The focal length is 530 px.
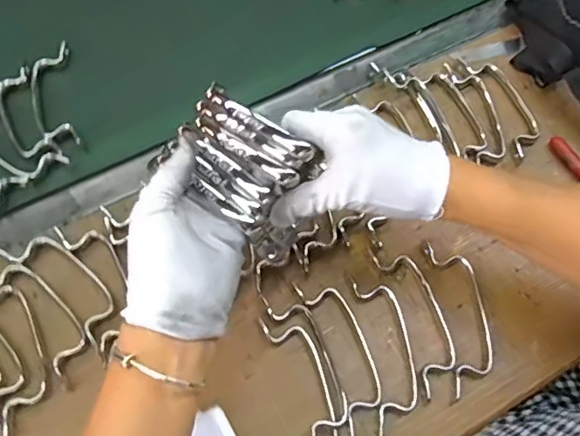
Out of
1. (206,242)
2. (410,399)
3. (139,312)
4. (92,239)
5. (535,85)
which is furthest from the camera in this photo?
(535,85)

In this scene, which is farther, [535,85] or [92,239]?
[535,85]

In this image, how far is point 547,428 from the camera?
336mm

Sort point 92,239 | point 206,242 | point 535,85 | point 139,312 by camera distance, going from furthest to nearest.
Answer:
point 535,85 > point 92,239 > point 206,242 > point 139,312

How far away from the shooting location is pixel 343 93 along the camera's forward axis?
54.0 centimetres

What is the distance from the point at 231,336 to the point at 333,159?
0.601 ft

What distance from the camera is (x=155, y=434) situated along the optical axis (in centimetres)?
30.7

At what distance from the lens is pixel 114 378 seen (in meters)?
0.31

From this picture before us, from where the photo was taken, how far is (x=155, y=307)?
319 millimetres

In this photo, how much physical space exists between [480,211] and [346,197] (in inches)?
3.62

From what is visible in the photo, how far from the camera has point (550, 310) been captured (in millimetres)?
455

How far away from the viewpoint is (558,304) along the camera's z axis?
456 mm

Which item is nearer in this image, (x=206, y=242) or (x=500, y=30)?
(x=206, y=242)

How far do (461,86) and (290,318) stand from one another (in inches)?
11.55

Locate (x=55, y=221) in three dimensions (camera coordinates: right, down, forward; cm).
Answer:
(-21.2, 0.2, 49.2)

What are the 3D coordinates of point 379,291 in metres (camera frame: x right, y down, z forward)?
(0.078, 0.062, 0.463)

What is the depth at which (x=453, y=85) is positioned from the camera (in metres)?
0.54

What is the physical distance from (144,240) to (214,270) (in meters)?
0.05

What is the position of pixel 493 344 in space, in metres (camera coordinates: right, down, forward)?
(0.167, 0.102, 0.442)

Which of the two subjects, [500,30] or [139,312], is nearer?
[139,312]

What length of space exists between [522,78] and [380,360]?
331 mm

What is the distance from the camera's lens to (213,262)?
0.34 m

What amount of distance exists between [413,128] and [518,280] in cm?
17.6
